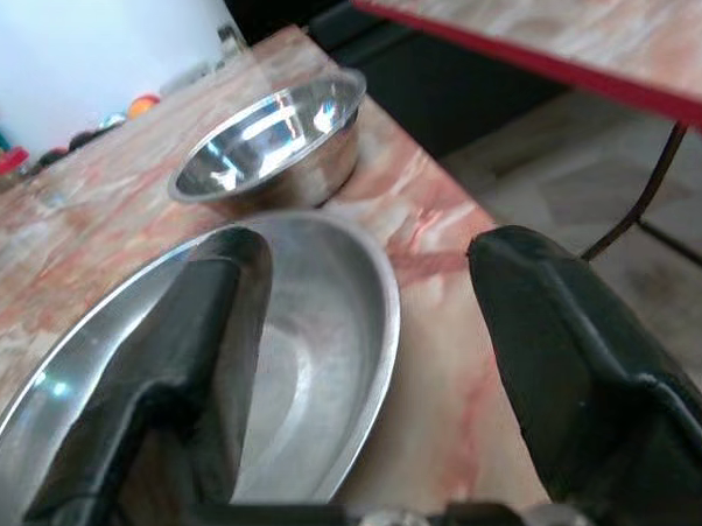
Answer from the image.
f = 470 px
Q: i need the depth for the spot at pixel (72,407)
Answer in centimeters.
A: The depth is 21.8 cm.
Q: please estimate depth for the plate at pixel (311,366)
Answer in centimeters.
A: About 19.2 cm.
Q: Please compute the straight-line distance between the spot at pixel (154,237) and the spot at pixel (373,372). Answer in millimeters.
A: It's about 292 mm.
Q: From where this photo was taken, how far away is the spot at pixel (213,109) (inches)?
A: I'd estimate 27.3 in.
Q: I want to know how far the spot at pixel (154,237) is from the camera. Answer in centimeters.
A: Close to 38.3 cm.
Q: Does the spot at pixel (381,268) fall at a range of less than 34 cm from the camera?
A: Yep.
